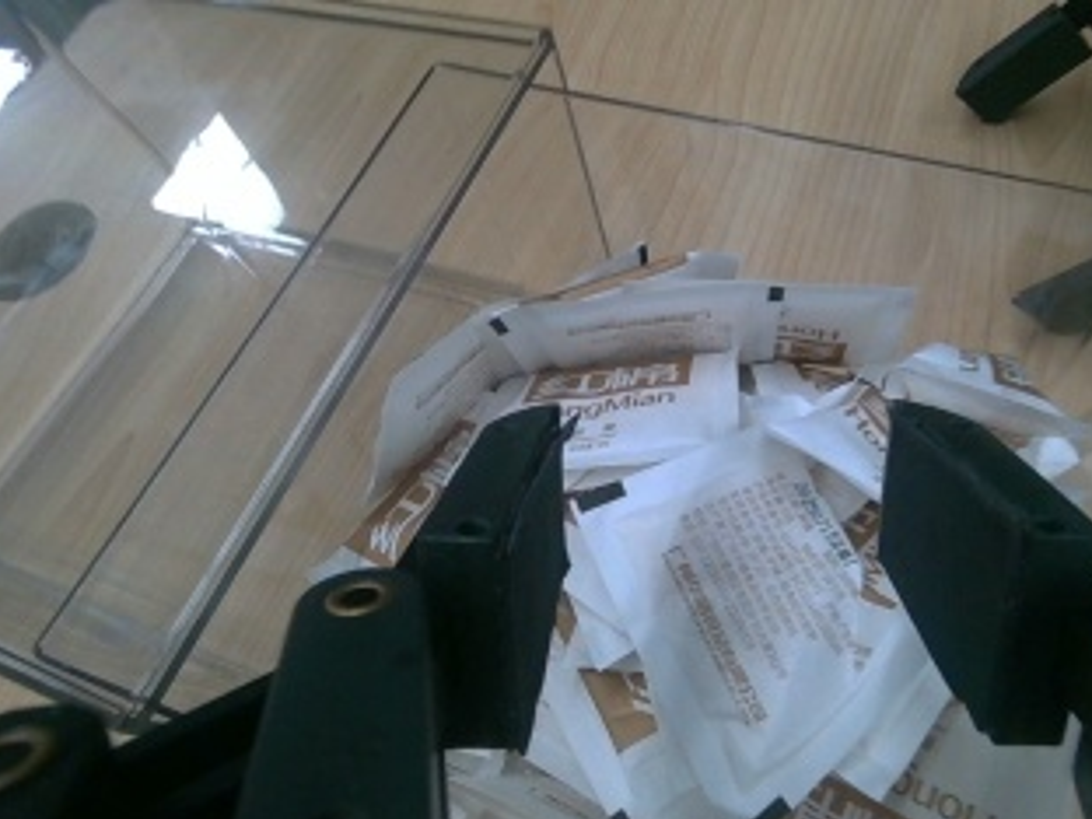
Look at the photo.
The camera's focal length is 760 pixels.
**Question:** For my lab report, what is the width of the packet seen at (733, 568)? I need it in cm. No need to be exact.
**Answer:** approx. 5 cm

